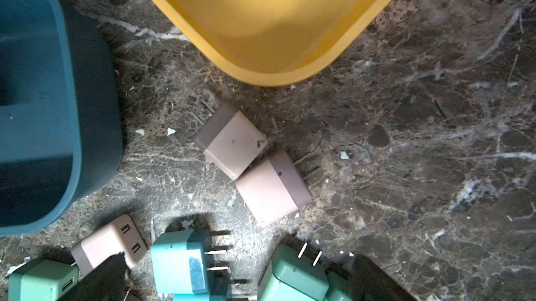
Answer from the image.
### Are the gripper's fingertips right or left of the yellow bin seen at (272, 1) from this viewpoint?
left

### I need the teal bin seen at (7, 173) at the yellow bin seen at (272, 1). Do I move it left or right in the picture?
right

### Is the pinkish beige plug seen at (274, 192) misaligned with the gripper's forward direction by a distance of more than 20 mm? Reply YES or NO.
YES

